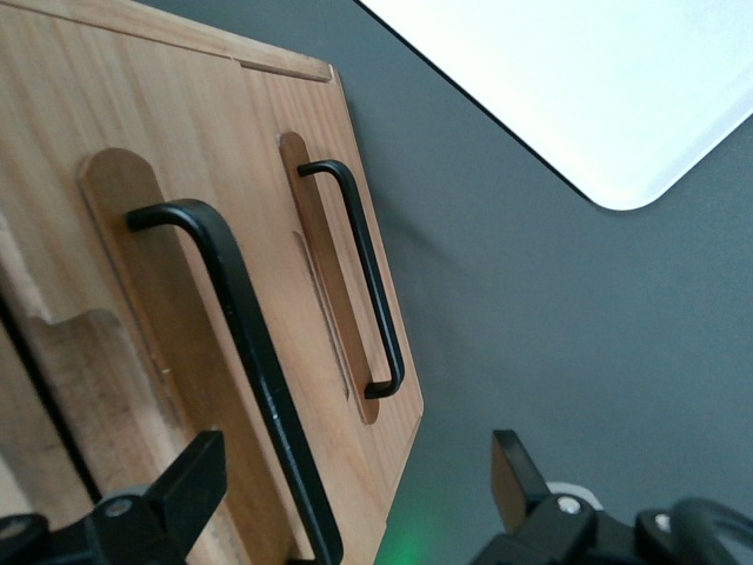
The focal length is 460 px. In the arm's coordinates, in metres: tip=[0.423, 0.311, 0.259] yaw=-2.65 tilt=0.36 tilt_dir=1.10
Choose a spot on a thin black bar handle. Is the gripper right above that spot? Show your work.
Thin black bar handle: at (207, 228)
Spot straight below the gripper: (463, 243)
Offset right in the image ≈ -0.049 m
Offset up in the image ≈ 0.071 m
Image right, in the arm's axes = (cos(yaw), sin(yaw)) = (cos(-2.65), sin(-2.65)) = (-0.882, -0.472)
Image up, in the arm's axes = (-sin(yaw), cos(yaw)) = (0.472, -0.882)
Move = offset right × image right + offset up × image up = -0.049 × (-0.882, -0.472) + 0.071 × (0.472, -0.882) = (0.077, -0.039) m
New position = tip + move = (0.423, 0.311) + (0.077, -0.039) = (0.500, 0.272) m
Length of the move = √(0.077² + (-0.039)²) = 0.086 m
Lined up (within 0.02 m)? 0.086 ≥ 0.02, so no
